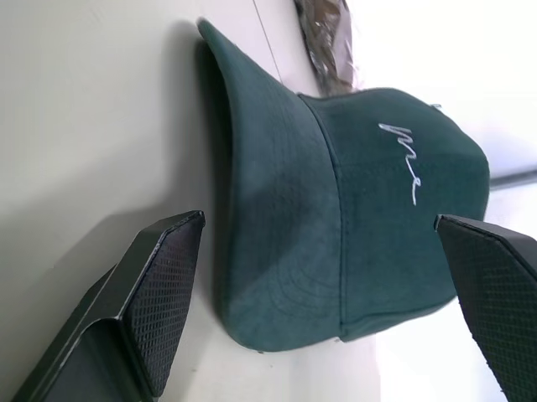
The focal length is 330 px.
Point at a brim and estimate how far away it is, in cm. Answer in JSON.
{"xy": [280, 303], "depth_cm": 13.7}
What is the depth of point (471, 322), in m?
0.082
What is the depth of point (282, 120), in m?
0.142
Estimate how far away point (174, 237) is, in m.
0.077
